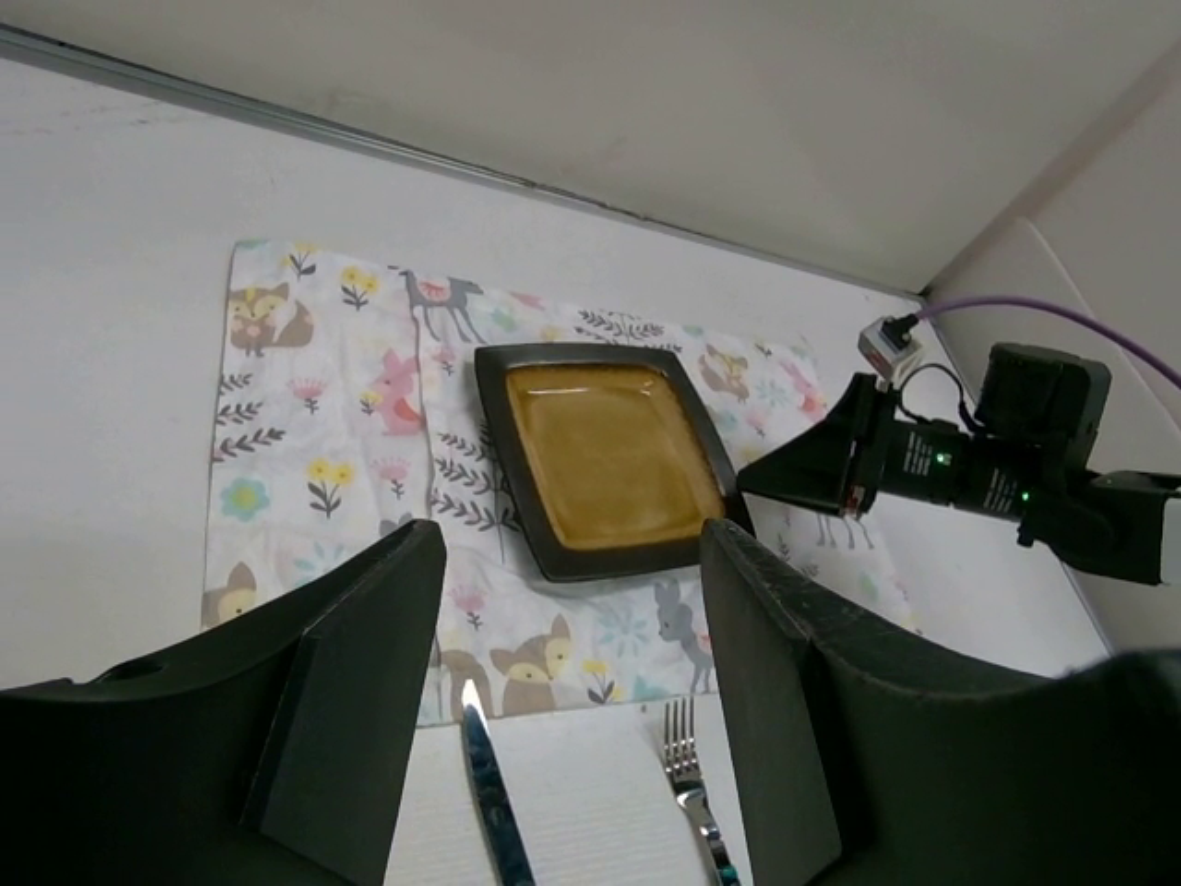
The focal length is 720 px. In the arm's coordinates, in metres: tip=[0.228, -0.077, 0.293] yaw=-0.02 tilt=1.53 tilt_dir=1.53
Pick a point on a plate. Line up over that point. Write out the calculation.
Plate: pixel (617, 469)
Where the gripper would land: (340, 794)
Error right in the image ~ 0.157 m
Error up in the image ~ 0.242 m
Image right, in the arm's axes = (cos(yaw), sin(yaw)) = (cos(-0.02), sin(-0.02)) = (1.000, -0.020)
Image up, in the arm's axes = (-sin(yaw), cos(yaw)) = (0.020, 1.000)
Move = error right * image right + error up * image up = 0.157 * (1.000, -0.020) + 0.242 * (0.020, 1.000) = (0.162, 0.239) m
Target = tip + move = (0.228, -0.077) + (0.162, 0.239) = (0.390, 0.162) m
Distance to move = sqrt(0.162**2 + 0.239**2) = 0.289 m
Lined up to begin with (within 0.02 m)? 0.289 >= 0.02, so no
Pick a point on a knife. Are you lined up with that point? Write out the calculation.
Knife: pixel (502, 835)
Where the gripper would land: (340, 794)
Error right in the image ~ 0.085 m
Error up in the image ~ -0.013 m
Image right, in the arm's axes = (cos(yaw), sin(yaw)) = (cos(-0.02), sin(-0.02)) = (1.000, -0.020)
Image up, in the arm's axes = (-sin(yaw), cos(yaw)) = (0.020, 1.000)
Move = error right * image right + error up * image up = 0.085 * (1.000, -0.020) + (-0.013) * (0.020, 1.000) = (0.085, -0.015) m
Target = tip + move = (0.228, -0.077) + (0.085, -0.015) = (0.313, -0.092) m
Distance to move = sqrt(0.085**2 + (-0.015)**2) = 0.086 m
Lined up (within 0.02 m)? 0.086 >= 0.02, so no
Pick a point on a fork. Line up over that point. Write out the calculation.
Fork: pixel (683, 766)
Where the gripper would land: (340, 794)
Error right in the image ~ 0.202 m
Error up in the image ~ 0.033 m
Image right, in the arm's axes = (cos(yaw), sin(yaw)) = (cos(-0.02), sin(-0.02)) = (1.000, -0.020)
Image up, in the arm's axes = (-sin(yaw), cos(yaw)) = (0.020, 1.000)
Move = error right * image right + error up * image up = 0.202 * (1.000, -0.020) + 0.033 * (0.020, 1.000) = (0.203, 0.029) m
Target = tip + move = (0.228, -0.077) + (0.203, 0.029) = (0.431, -0.048) m
Distance to move = sqrt(0.203**2 + 0.029**2) = 0.205 m
Lined up to begin with (within 0.02 m)? 0.205 >= 0.02, so no
